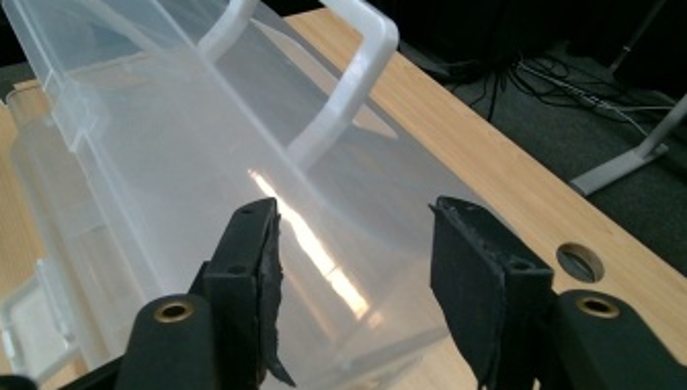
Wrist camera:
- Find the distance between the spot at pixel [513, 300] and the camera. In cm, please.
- 7.2 cm.
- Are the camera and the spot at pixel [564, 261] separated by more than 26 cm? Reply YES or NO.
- YES.
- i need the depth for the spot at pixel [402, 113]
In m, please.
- 0.596 m.
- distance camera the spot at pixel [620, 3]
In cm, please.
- 193.0 cm.
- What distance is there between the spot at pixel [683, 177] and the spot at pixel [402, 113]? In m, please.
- 1.573 m.
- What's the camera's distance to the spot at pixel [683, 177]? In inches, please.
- 65.7 in.
